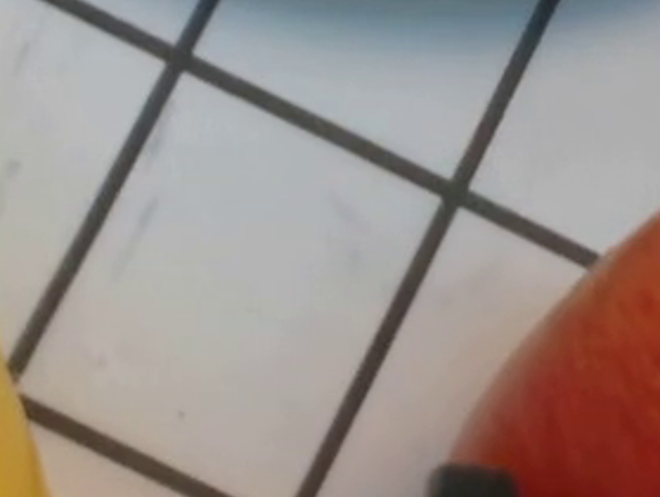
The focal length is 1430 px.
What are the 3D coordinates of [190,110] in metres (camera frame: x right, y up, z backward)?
(-0.018, 0.018, -0.189)

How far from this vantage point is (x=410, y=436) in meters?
0.182

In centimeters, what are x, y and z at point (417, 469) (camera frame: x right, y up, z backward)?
(1.1, -2.8, -18.1)

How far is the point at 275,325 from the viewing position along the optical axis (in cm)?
18.4

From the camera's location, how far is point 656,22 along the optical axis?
18.7 centimetres

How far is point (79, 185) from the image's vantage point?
18.8 cm

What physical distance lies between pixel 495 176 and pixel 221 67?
38 millimetres

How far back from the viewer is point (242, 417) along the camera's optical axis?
0.600 feet

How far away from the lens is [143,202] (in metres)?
0.187

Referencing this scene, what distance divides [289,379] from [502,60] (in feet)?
0.164

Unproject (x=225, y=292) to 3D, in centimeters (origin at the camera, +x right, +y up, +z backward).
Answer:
(-1.3, -0.6, -18.5)

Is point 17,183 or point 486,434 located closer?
point 486,434

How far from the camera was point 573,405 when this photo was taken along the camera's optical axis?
110 millimetres

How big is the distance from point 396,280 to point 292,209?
0.016m

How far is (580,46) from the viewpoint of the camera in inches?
7.37

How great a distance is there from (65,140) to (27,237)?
1.3 cm

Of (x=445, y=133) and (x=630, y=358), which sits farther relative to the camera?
(x=445, y=133)

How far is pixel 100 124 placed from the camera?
18.9 centimetres
